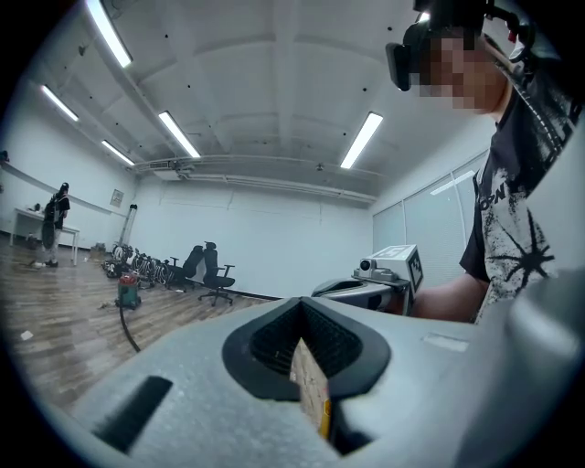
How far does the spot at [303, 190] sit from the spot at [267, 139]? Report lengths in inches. I'd say 61.4 in.
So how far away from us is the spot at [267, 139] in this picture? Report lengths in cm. I'd estimate 296.9 cm.
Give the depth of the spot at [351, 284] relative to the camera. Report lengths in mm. It's 195 mm away.
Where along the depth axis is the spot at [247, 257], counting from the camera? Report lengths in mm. Approximately 3229 mm.
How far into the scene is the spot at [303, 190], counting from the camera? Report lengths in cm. Roughly 323.9 cm from the viewpoint.
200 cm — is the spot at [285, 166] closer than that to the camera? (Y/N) N.
